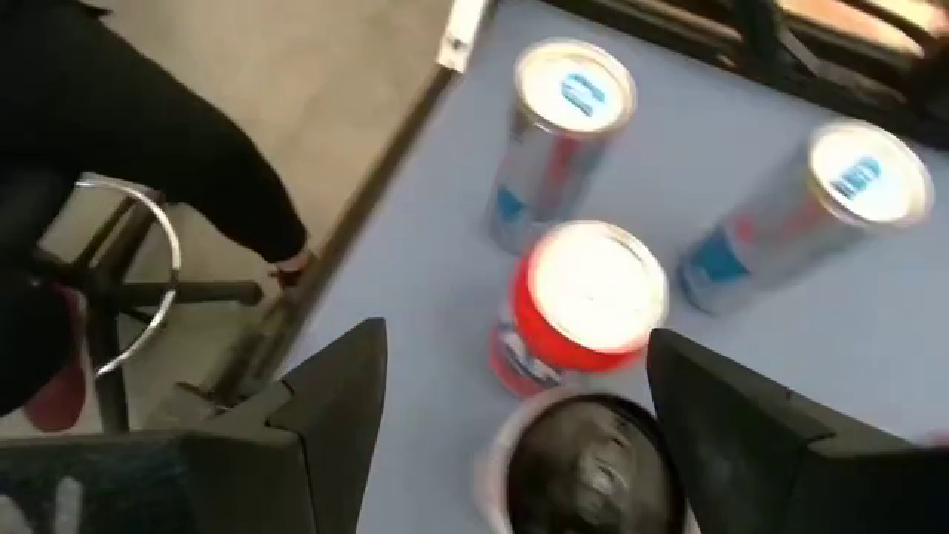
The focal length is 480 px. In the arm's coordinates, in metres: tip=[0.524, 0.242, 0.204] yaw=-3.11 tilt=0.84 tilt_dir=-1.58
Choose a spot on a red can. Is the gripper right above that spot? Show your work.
Red can: at (584, 309)
Where the gripper would land: (483, 450)
Gap right in the picture ~ 0.033 m
Gap up in the picture ~ 0.038 m
Picture right, in the arm's axes = (cos(yaw), sin(yaw)) = (cos(-3.11), sin(-3.11)) = (-1.000, -0.032)
Picture up, in the arm's axes = (-sin(yaw), cos(yaw)) = (0.032, -1.000)
Move = gap right * picture right + gap up * picture up = 0.033 * (-1.000, -0.032) + 0.038 * (0.032, -1.000) = (-0.032, -0.039) m
New position = tip + move = (0.524, 0.242) + (-0.032, -0.039) = (0.492, 0.203) m
Distance to move = sqrt((-0.032)**2 + (-0.039)**2) = 0.050 m
Lined up (within 0.02 m)? 0.050 >= 0.02, so no
